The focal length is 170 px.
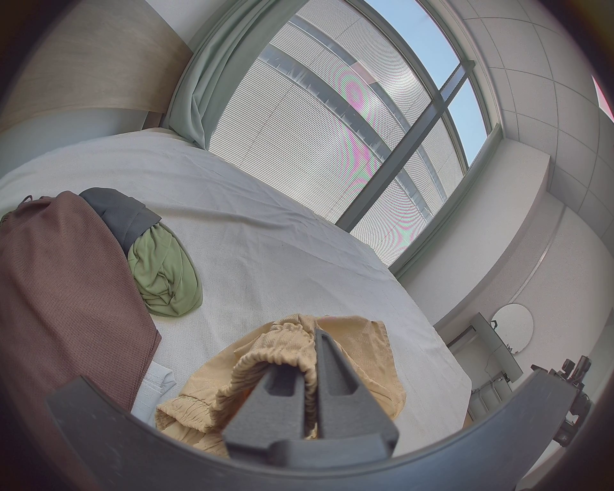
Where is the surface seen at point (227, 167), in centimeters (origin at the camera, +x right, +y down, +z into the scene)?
(-42.7, -41.7, 78.6)

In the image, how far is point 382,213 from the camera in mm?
1499

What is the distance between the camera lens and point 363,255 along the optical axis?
3.656 ft

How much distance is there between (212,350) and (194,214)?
29.6cm

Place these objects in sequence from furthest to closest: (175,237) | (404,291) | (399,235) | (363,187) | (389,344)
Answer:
1. (399,235)
2. (363,187)
3. (404,291)
4. (389,344)
5. (175,237)

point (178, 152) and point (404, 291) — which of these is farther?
point (404, 291)

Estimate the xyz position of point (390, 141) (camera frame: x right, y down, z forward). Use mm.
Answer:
(728, -913, 1208)

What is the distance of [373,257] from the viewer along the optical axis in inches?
52.38

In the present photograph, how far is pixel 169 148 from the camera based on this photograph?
50.8 centimetres

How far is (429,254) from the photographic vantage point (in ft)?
5.636

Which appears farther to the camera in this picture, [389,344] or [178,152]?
[178,152]

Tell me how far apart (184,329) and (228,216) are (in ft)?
1.043

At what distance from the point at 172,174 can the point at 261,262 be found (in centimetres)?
40.0

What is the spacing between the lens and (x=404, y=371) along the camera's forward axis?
1.130 ft

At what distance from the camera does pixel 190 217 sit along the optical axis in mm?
320

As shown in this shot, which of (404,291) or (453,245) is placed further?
(453,245)

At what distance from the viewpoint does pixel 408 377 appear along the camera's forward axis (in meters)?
0.331

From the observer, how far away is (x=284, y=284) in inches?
14.42

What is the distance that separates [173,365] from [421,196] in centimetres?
204.5

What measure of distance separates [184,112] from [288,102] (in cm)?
61.6

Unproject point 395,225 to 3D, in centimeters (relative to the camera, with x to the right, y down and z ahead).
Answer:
(94.2, -21.6, 162.8)

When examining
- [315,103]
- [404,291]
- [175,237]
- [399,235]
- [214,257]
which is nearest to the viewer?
[175,237]

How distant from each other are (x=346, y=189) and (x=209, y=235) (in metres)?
1.264
